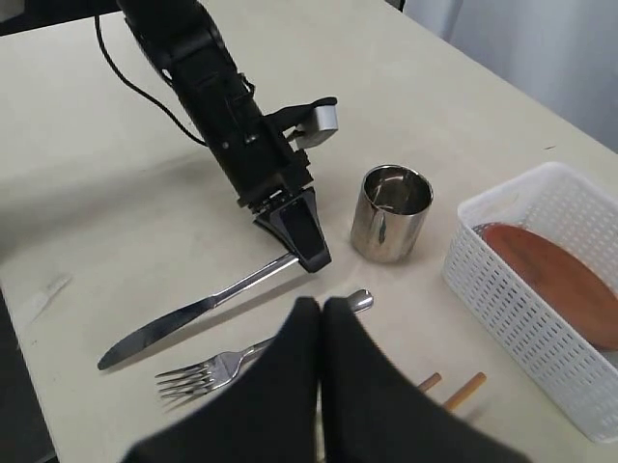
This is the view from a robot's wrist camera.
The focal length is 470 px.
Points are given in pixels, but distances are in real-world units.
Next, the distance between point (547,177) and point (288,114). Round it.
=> 27 cm
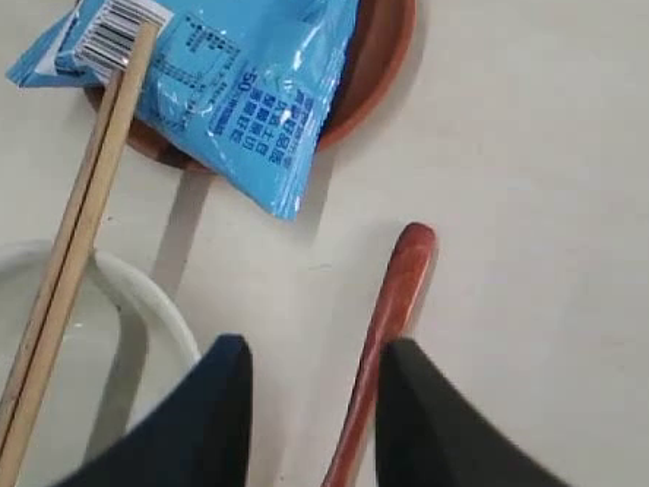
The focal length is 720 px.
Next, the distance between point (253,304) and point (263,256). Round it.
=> 2 cm
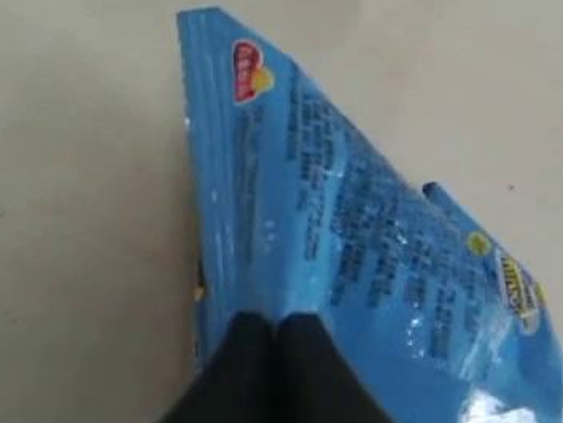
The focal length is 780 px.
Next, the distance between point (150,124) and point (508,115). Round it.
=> 10 cm
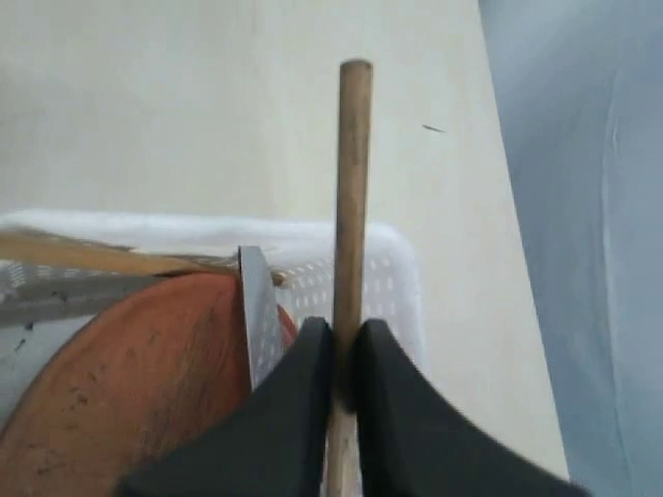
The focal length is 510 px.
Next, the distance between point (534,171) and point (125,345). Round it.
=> 65 cm
